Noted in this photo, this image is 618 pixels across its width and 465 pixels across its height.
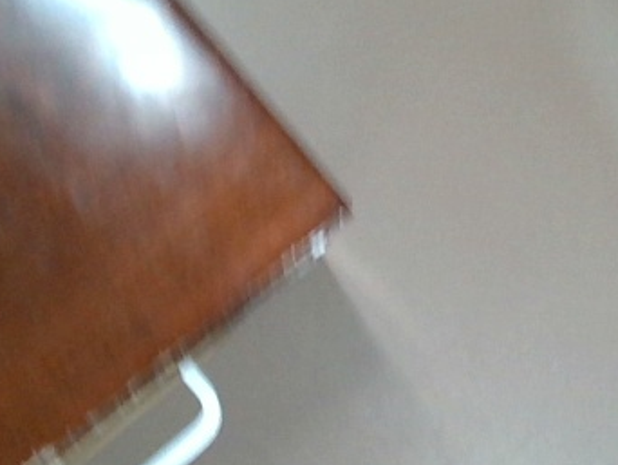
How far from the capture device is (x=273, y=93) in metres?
0.486

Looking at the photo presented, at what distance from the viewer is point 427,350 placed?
0.473 meters

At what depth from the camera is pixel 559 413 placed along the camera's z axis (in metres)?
0.473

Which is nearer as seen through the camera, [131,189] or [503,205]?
[131,189]

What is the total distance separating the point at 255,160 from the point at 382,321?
0.775 feet

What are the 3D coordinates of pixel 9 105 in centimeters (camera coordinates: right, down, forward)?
(-10.8, -4.5, 26.3)

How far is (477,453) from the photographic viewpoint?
0.468 metres

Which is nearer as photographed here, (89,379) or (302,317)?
(89,379)

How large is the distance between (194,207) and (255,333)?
22.0 cm

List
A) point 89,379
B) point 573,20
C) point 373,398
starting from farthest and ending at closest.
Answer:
1. point 573,20
2. point 373,398
3. point 89,379

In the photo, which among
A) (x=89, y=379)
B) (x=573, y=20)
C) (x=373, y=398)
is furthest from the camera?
(x=573, y=20)

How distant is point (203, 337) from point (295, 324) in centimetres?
21.2

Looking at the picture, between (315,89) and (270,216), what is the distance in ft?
0.794

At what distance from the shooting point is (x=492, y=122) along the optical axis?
49.2 centimetres

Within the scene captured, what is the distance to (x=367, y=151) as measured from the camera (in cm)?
48.5

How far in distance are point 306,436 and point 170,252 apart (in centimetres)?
24.5

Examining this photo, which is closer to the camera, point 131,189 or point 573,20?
point 131,189

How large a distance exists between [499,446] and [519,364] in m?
0.058

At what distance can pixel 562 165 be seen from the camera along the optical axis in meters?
0.491

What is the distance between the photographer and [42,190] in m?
0.260

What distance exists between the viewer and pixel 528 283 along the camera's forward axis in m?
0.481

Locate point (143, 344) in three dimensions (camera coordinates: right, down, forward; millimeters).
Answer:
(-60, 41, 257)

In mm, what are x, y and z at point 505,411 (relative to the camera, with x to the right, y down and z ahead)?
(136, 124, 472)
